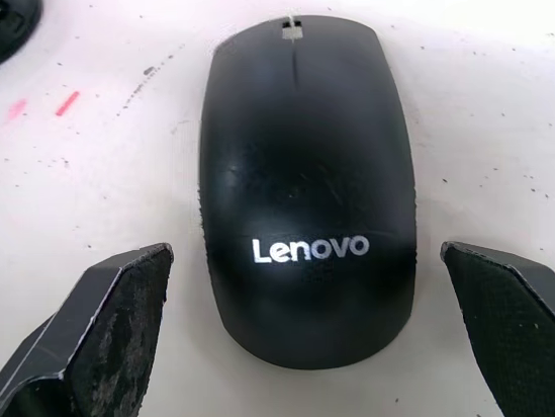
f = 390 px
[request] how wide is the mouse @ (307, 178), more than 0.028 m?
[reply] yep
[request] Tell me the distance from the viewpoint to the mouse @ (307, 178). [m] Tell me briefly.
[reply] 0.093 m, roughly.
